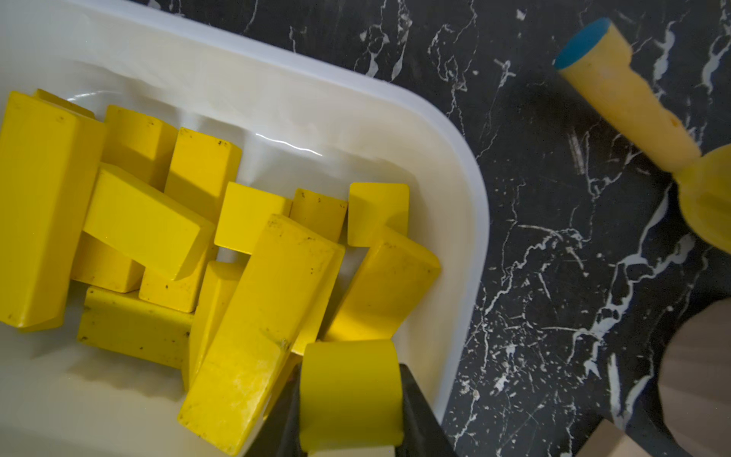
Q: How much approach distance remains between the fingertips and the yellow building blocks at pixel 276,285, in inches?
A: Still 0.8 inches.
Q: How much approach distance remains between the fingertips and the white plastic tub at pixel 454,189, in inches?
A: Still 1.5 inches.
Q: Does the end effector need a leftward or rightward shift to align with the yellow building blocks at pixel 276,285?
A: Left, no doubt.
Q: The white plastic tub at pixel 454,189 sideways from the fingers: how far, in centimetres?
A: Maybe 3.9 centimetres to the right.
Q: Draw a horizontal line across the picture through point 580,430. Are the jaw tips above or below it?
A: In the picture, the jaw tips are above point 580,430.
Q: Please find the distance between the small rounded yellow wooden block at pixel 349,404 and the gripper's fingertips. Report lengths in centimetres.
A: 1.8 centimetres, roughly.
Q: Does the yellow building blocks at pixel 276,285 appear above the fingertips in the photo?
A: Yes.
